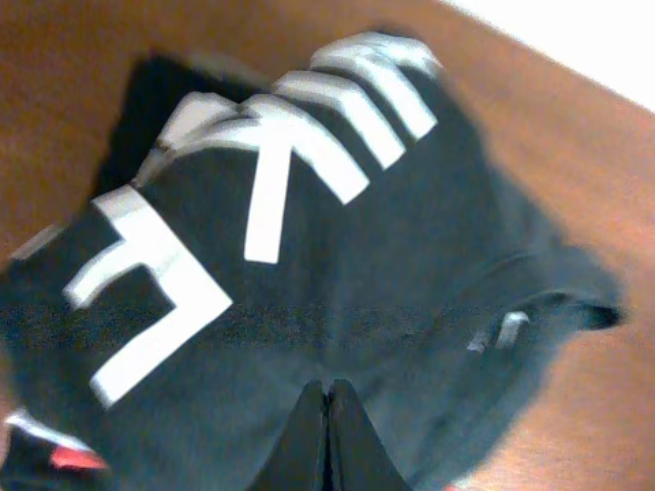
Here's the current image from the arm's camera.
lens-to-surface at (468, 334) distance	25 cm
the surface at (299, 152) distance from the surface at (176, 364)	11 cm
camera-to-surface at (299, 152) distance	22 cm
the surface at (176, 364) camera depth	19 cm
